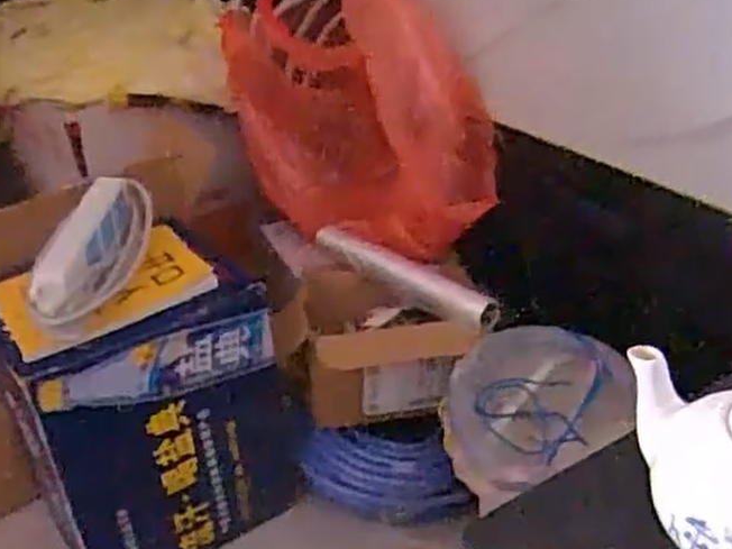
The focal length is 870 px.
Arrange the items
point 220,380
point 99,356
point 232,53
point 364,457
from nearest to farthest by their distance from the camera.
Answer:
point 99,356, point 220,380, point 364,457, point 232,53

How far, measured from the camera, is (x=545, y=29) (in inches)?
36.67

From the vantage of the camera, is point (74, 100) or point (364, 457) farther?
point (74, 100)

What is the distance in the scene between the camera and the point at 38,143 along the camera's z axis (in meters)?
1.291

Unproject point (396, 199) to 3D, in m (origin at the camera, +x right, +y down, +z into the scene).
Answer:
(0.038, -0.094, 1.102)

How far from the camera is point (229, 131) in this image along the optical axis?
1.215 metres

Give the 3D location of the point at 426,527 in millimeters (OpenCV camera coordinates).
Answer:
(67, 285, 966)

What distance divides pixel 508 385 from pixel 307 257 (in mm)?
360

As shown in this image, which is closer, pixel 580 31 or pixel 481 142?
pixel 580 31

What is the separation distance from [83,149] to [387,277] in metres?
0.531

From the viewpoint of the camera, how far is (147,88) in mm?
1219

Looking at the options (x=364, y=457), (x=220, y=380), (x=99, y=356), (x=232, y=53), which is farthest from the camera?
(x=232, y=53)

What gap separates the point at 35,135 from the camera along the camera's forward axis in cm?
128.6

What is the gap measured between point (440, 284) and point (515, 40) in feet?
0.906

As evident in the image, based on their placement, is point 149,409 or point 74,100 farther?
point 74,100

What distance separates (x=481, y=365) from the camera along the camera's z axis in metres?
0.886

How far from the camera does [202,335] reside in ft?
2.754

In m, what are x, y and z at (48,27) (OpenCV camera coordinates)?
(-0.501, -0.389, 1.370)

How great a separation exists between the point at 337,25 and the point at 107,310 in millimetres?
493

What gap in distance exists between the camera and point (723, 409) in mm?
467

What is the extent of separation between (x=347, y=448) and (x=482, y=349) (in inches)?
7.86

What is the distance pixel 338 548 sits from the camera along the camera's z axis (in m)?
0.970

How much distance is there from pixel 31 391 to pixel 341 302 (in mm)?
400
